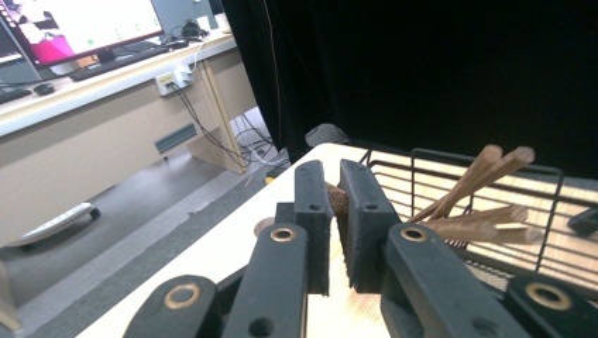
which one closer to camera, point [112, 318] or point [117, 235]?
point [112, 318]
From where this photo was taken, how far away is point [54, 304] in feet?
4.0 feet
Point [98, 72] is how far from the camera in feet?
4.4 feet
